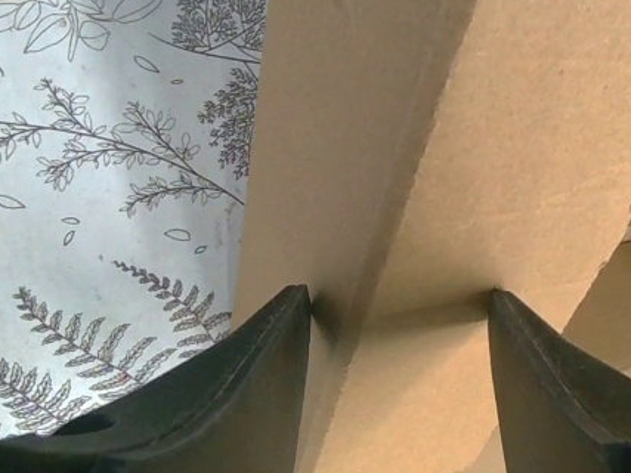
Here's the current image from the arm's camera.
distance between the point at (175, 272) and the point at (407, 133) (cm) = 14.4
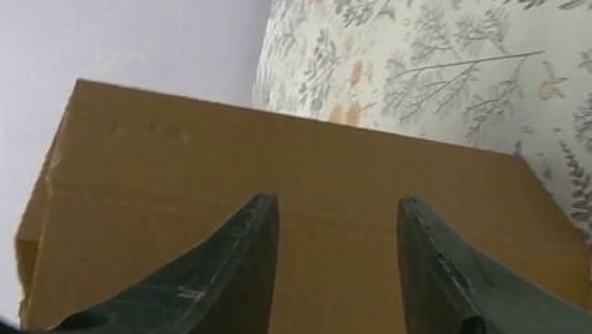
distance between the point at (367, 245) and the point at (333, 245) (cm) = 1.1
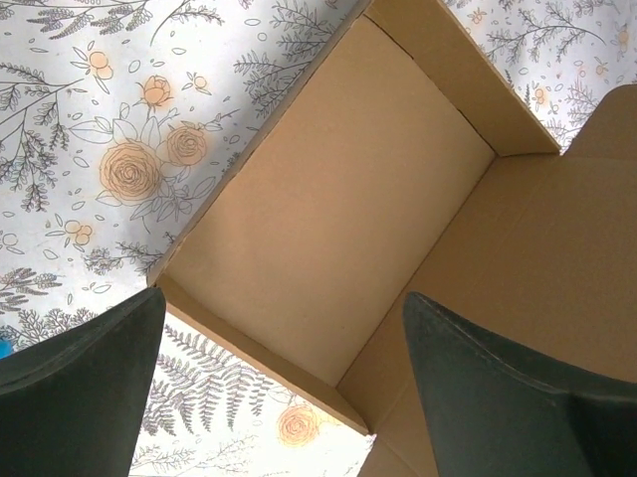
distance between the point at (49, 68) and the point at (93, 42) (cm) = 3.1
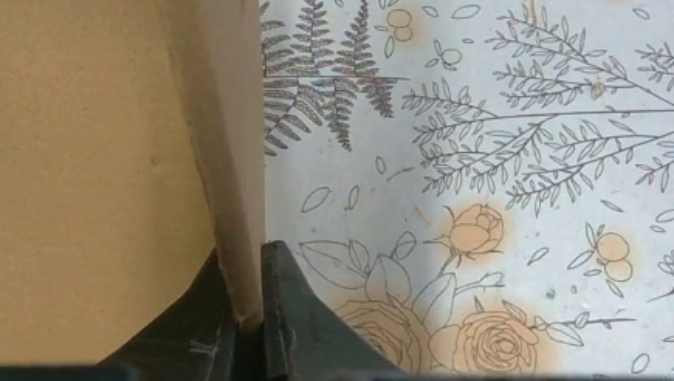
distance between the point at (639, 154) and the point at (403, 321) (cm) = 10.0
